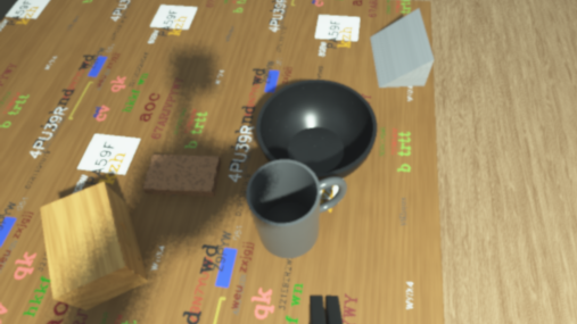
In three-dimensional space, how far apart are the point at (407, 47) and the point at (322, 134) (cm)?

19.2

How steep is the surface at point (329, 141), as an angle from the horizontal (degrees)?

0

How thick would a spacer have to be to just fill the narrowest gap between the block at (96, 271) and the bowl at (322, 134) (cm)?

18.2

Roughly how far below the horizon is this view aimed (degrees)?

59

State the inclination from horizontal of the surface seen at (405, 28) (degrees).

37

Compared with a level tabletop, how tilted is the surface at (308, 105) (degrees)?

57

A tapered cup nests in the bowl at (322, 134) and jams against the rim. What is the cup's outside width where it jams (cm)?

14.0

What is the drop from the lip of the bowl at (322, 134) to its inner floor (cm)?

5.7

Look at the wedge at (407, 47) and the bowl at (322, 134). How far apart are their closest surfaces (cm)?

8.7

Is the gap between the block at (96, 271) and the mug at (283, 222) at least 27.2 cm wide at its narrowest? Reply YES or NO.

NO

